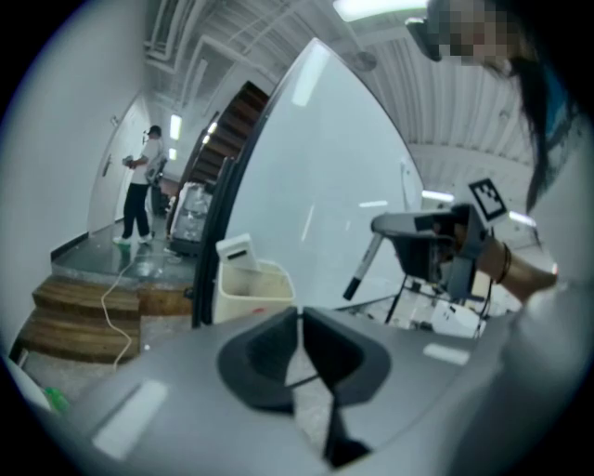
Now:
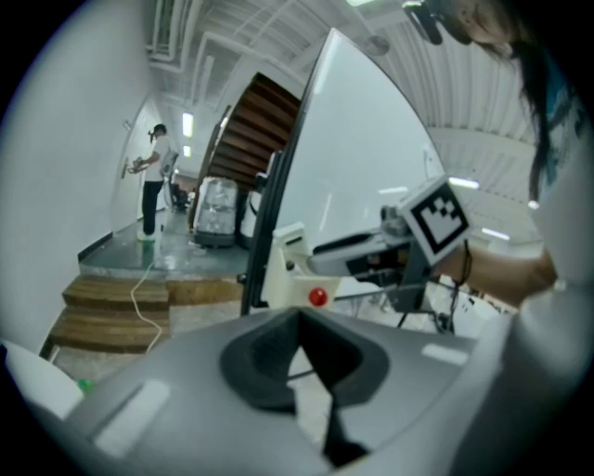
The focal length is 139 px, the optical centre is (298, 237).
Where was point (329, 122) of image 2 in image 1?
[293, 129]
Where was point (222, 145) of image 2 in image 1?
[206, 151]
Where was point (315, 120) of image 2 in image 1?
[276, 126]
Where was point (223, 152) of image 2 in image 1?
[207, 157]
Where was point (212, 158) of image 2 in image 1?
[195, 163]
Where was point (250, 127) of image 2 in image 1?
[236, 136]
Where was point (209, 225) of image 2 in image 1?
[186, 232]
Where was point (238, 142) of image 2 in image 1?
[223, 150]
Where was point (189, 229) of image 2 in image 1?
[167, 235]
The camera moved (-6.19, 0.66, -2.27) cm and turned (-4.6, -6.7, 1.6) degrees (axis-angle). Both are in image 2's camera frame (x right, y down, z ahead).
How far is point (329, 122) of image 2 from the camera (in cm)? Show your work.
In image 1: (293, 129)
Lens distortion: too large to triangulate
Depth by eye ≈ 27.1 cm
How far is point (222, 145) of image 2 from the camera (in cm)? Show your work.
In image 1: (206, 151)
Lens distortion: too large to triangulate
Depth by eye ≈ 206.5 cm
